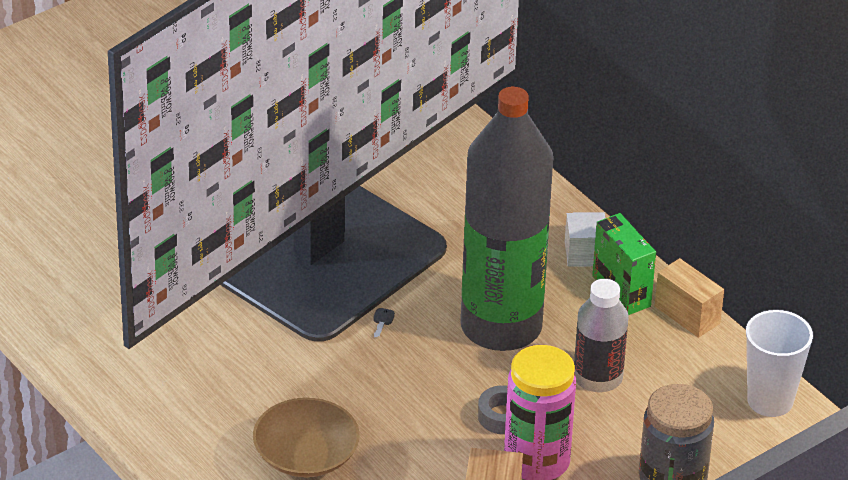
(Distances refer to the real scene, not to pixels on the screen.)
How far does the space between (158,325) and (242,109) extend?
245mm

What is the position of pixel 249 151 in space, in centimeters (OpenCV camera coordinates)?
(-17.7, -9.0, 324.0)

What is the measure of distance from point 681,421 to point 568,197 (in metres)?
0.478

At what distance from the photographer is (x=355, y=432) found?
10.636 feet

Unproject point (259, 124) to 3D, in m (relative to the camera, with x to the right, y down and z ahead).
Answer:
(-0.167, -0.117, 3.231)

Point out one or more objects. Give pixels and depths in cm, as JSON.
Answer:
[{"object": "bowl", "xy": [306, 436], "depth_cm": 326.7}, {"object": "jar", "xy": [676, 434], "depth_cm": 315.5}]

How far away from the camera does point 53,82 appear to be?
3.698m

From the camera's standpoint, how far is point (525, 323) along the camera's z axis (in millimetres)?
3358

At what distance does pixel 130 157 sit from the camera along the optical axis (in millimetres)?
3084

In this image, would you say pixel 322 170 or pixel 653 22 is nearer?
pixel 322 170

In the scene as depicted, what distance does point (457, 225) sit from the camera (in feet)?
11.565

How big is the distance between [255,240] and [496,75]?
389mm

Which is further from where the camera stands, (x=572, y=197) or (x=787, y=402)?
(x=572, y=197)

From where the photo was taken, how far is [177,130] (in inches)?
122.98

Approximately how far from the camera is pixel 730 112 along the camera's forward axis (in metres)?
3.829

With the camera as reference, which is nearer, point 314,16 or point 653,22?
point 314,16

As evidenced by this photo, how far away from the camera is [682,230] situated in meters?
4.019

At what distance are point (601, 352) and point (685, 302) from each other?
142 mm
